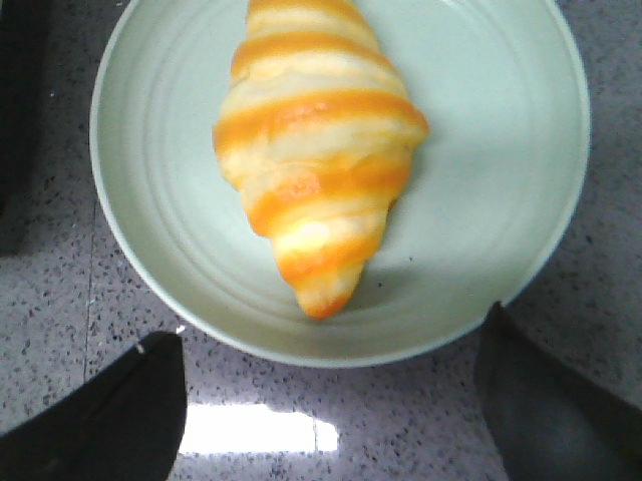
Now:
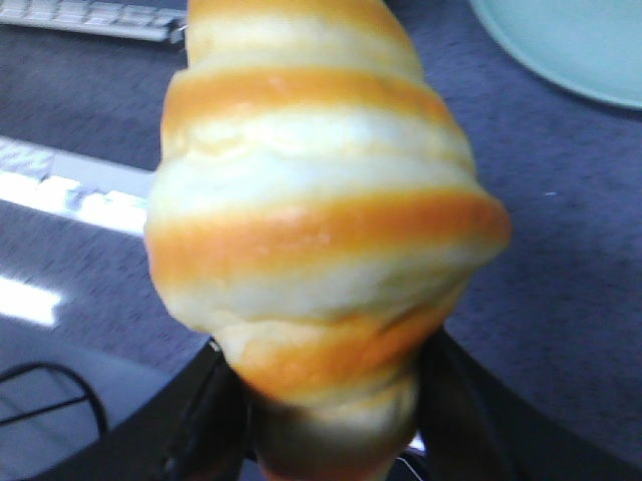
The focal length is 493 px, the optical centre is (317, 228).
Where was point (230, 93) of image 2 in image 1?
moved
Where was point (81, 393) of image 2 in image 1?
out of view
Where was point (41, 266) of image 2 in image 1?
out of view
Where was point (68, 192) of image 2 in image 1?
out of view
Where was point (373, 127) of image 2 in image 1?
moved
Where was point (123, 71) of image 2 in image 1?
out of view
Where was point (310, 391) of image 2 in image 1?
moved
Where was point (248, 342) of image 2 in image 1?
moved
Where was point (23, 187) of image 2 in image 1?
out of view
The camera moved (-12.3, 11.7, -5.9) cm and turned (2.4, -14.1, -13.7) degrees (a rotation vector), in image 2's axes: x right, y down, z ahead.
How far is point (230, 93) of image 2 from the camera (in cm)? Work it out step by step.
Match in image 1: it moved, so can't triangulate
Depth by eye ≈ 8.6 cm
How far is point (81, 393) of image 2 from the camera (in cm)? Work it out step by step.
Match in image 1: out of view, so can't triangulate
Depth by eye ≈ 30.8 cm
